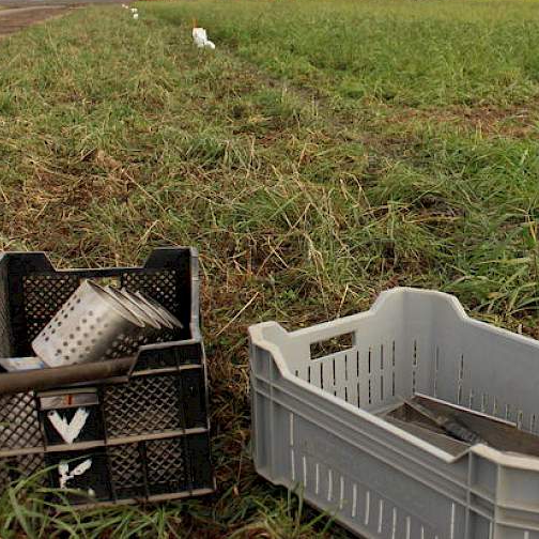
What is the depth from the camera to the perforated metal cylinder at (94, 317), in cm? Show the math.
Opposite edges: (42, 363), (118, 298)
Real span across the line of sight ≈ 23.3 cm
Span in the image = √((118 - 42)² + (363 - 298)²) = 100 px
Focal length ≈ 760 px
Depth = focal length · real span / span in the image = 760 · 23.3 / 100 = 177.1 cm
